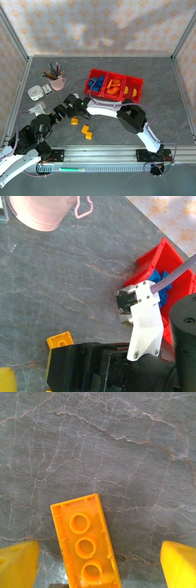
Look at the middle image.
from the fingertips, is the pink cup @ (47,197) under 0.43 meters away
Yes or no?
Yes.
